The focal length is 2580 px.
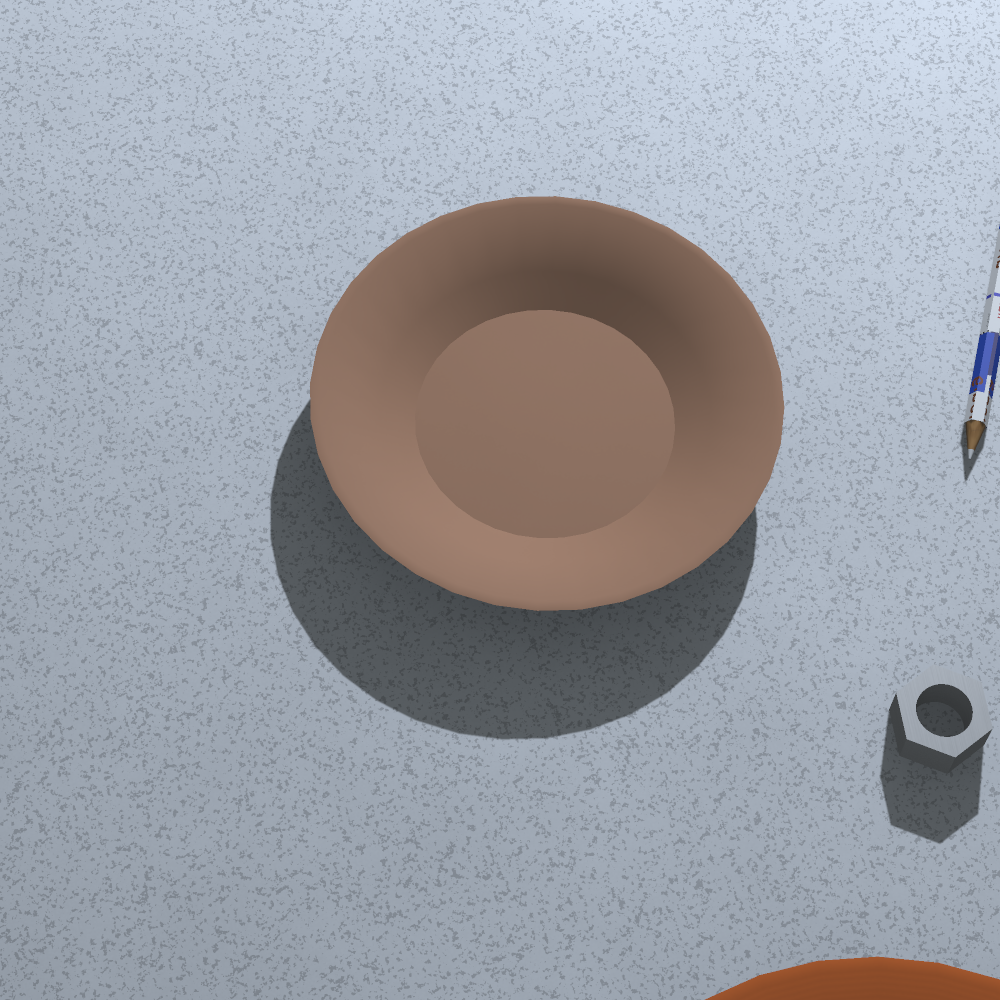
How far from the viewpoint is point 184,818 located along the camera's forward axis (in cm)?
74.7

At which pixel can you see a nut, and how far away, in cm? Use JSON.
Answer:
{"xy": [951, 695], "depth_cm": 76.2}

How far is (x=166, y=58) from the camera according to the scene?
0.87 meters

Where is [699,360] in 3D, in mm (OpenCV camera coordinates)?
(62, -44, 809)

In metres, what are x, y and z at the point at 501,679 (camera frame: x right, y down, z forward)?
(0.000, 0.053, 0.769)

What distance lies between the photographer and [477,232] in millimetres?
819

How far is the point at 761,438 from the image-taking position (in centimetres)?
78.6

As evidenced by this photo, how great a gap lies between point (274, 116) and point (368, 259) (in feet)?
0.21

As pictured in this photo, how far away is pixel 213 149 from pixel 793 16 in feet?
0.67

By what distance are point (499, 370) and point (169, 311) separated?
10.8 cm

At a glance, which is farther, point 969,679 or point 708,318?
point 708,318

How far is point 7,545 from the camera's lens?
2.577 ft

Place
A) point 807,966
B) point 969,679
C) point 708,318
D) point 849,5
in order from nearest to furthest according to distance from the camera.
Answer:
1. point 807,966
2. point 969,679
3. point 708,318
4. point 849,5

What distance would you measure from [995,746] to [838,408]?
0.12 m

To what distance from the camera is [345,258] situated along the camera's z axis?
0.83 meters

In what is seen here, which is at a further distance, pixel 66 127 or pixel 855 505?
pixel 66 127

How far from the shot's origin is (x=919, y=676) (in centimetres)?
75.8

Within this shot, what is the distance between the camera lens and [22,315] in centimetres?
82.2
